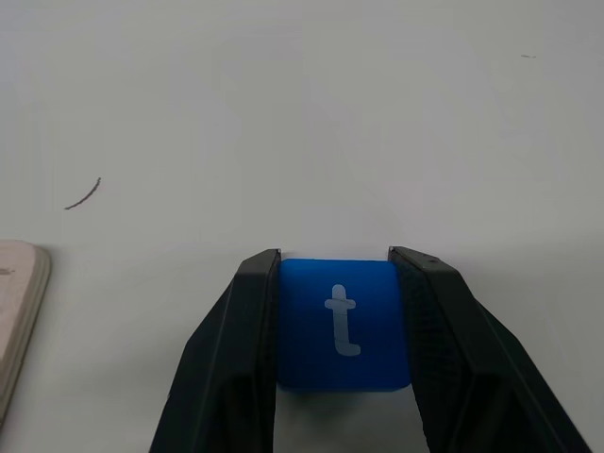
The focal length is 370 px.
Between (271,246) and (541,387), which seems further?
(271,246)

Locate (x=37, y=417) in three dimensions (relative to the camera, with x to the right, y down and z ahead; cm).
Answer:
(-6.4, 4.7, 9.0)

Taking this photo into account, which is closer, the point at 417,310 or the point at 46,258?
the point at 417,310

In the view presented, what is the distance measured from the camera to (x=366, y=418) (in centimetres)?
9.0

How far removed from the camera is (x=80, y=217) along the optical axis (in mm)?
119

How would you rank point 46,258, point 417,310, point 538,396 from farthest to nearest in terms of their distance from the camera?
1. point 46,258
2. point 417,310
3. point 538,396

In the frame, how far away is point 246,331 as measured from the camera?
0.209 ft

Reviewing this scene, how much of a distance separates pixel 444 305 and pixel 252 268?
4.0 centimetres

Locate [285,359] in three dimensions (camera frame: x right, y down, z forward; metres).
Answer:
(-0.003, 0.031, 0.088)

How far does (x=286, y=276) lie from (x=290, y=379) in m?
0.025

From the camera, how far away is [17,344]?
3.78 inches

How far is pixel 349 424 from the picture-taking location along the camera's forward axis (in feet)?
0.292

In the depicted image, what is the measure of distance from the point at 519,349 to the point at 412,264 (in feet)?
0.089

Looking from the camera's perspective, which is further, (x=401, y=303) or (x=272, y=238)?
(x=272, y=238)

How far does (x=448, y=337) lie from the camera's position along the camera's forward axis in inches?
2.52

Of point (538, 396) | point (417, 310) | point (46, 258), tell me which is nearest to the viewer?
point (538, 396)

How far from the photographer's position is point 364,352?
0.089 metres

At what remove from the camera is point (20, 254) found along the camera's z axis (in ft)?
0.356

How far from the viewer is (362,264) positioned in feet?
0.313

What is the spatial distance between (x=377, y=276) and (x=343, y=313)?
0.013 m

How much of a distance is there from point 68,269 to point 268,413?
0.259 feet

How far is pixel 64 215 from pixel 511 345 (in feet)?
0.417

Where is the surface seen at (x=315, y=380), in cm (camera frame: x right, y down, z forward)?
(0.4, 3.8, 9.0)
